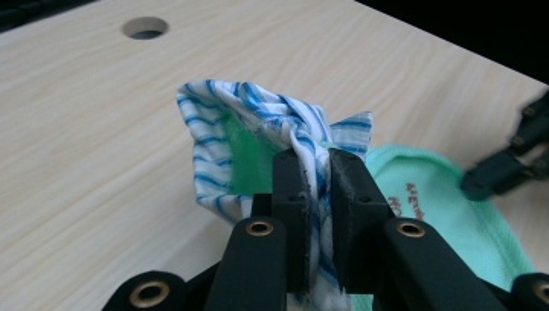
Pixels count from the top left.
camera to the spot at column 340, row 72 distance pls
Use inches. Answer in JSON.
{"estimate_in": 13.8}

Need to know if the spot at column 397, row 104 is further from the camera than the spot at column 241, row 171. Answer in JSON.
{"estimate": true}

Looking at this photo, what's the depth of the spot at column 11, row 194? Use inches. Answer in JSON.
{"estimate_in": 9.0}

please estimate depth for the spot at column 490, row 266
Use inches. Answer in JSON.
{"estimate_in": 8.8}

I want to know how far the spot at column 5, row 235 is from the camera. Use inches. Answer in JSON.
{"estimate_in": 8.3}

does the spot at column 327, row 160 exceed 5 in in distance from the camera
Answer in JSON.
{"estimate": false}

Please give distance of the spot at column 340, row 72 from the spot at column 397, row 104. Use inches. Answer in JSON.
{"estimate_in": 2.7}

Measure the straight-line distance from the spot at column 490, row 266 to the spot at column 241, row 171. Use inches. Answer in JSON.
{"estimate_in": 7.8}

